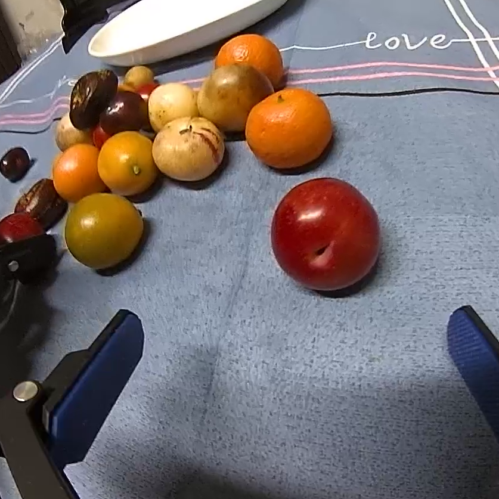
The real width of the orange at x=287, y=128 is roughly 4.3 centimeters.
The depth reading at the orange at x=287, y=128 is 17.2 centimeters.
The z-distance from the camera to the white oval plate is 39.6 centimeters.
